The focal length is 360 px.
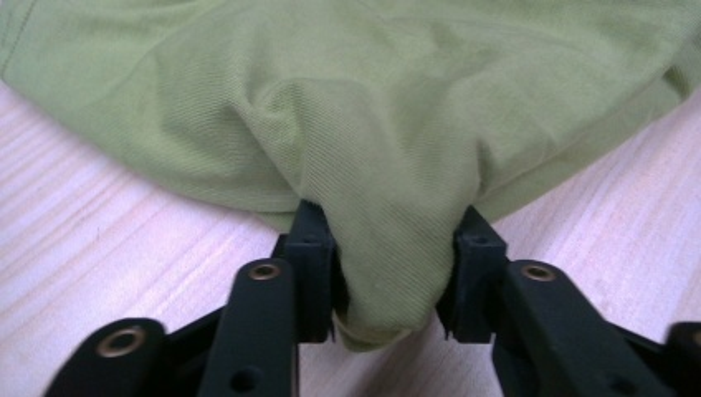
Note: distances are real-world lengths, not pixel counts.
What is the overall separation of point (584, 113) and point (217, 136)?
10.2 centimetres

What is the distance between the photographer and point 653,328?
0.099m

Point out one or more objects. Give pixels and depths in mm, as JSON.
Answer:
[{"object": "green cloth", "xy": [389, 273], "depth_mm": 77}]

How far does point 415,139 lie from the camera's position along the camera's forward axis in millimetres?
90

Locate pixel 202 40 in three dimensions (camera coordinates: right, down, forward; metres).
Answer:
(-0.048, -0.051, 0.116)

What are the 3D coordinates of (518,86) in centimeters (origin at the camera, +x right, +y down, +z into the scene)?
(4.7, -3.1, 10.0)

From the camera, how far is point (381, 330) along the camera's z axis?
0.252 ft

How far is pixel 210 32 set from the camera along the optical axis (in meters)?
0.118

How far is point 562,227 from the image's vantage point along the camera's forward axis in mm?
113

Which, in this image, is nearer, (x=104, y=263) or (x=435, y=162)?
(x=435, y=162)

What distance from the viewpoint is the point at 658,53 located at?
0.115 meters

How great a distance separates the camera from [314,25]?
0.130m

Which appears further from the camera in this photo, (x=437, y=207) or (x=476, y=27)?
(x=476, y=27)

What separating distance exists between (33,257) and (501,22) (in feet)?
0.611

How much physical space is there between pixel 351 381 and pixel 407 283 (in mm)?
39

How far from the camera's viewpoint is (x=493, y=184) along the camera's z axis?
0.308 feet

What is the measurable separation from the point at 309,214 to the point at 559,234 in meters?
0.080

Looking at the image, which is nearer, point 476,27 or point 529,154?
point 529,154
